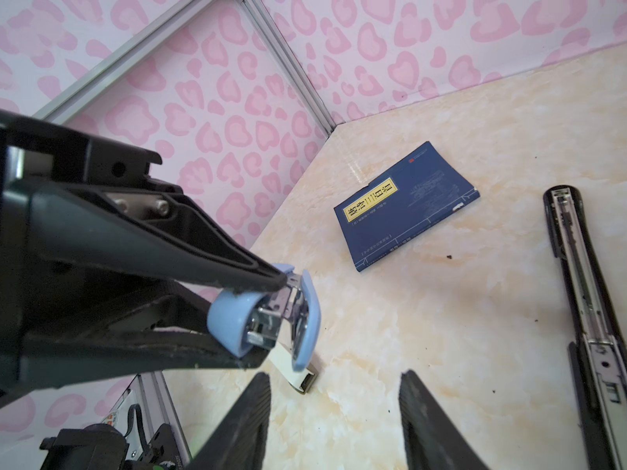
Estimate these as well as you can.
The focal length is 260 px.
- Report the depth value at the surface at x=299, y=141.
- 79.4 centimetres
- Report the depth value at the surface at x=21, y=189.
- 8.9 centimetres
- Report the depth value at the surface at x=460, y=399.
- 21.8 centimetres
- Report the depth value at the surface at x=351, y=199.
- 44.7 centimetres
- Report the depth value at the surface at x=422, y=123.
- 50.0 centimetres
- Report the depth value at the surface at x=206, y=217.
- 13.6 centimetres
